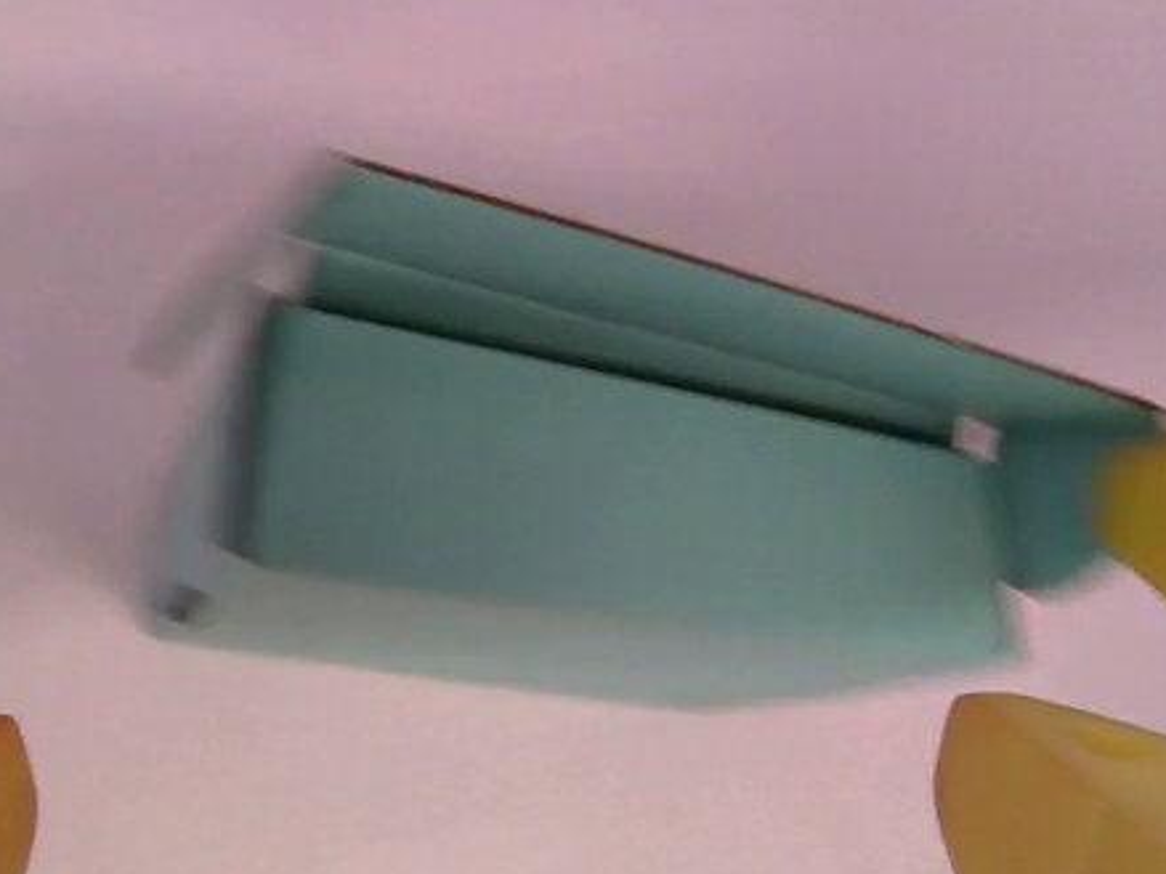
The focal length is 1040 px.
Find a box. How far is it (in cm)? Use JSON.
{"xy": [588, 511], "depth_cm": 16.4}
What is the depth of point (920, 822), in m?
0.299
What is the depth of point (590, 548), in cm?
16.2
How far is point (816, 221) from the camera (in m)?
0.376
